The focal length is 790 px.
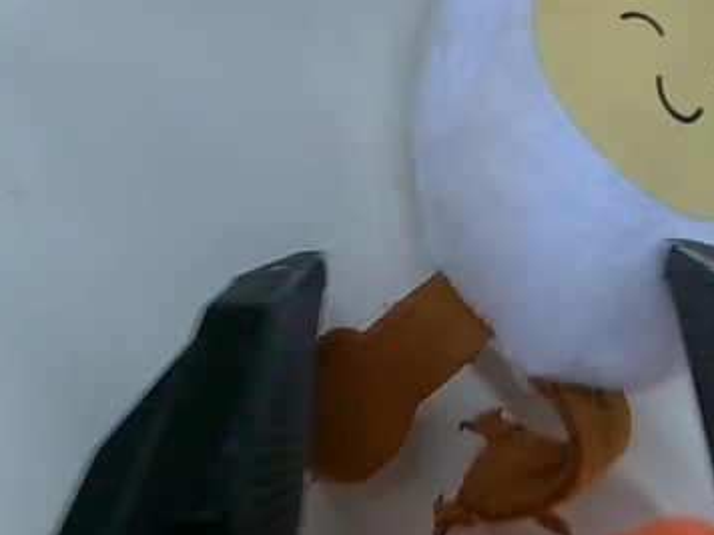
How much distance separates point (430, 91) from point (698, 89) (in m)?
0.039

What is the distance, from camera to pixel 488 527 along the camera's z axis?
0.119m

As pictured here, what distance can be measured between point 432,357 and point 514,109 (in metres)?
0.036

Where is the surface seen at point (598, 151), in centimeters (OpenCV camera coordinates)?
(3.2, -1.5, 10.2)

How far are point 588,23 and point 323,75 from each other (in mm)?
47

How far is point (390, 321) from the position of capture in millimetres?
114

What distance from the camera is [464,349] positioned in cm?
11.2

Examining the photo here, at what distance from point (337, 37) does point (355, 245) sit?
38mm

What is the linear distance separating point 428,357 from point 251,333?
3.9cm

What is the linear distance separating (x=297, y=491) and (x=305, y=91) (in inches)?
2.73

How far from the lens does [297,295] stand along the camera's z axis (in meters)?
0.090

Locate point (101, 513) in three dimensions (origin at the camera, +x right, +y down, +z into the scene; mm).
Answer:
(-21, 20, 69)

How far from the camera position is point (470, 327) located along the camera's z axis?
11.1 centimetres

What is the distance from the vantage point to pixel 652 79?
10.7 centimetres

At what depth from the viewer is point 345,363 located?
0.112 metres

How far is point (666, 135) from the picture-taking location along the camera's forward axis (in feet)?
0.346

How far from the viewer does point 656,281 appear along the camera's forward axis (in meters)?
0.104

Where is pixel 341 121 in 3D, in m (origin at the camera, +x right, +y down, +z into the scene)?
(-0.002, -0.025, 0.132)
